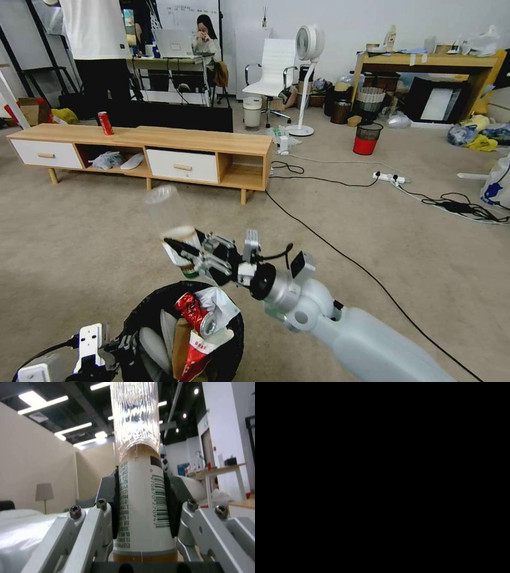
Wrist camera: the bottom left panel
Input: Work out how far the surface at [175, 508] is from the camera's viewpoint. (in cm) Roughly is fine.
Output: Approx. 9 cm
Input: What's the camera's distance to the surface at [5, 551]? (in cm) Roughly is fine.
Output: Approx. 50 cm
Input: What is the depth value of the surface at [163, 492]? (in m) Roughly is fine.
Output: Approx. 0.11 m
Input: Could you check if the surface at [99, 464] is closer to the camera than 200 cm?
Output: Nope
